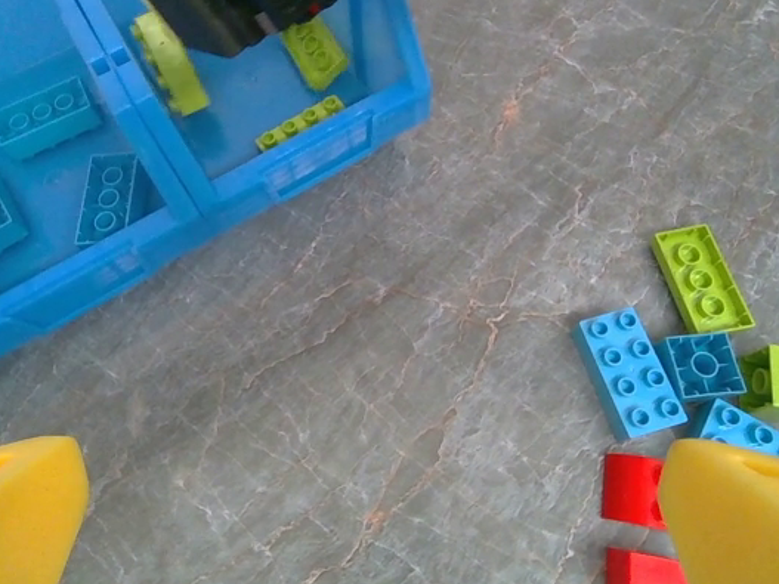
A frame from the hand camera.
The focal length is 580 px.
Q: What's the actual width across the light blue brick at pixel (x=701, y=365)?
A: Approx. 37 millimeters
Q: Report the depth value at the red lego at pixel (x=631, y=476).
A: Approx. 283 millimeters
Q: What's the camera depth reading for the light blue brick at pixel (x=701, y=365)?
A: Approx. 306 millimeters
